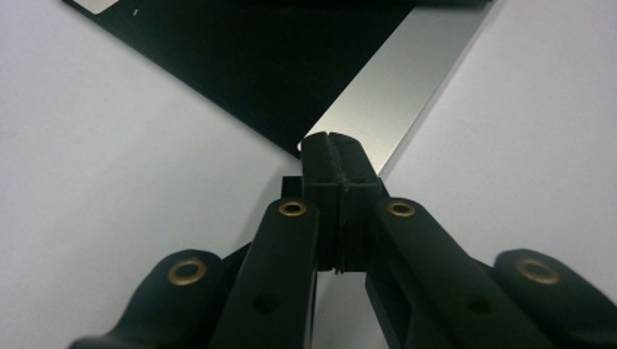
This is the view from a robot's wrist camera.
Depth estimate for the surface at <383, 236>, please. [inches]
2.7 inches
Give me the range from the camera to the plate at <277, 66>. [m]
0.124 metres
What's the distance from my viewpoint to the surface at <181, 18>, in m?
0.138 metres
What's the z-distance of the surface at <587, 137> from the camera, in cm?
12.8 centimetres
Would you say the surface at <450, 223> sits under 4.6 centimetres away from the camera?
no
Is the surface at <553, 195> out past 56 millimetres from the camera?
yes
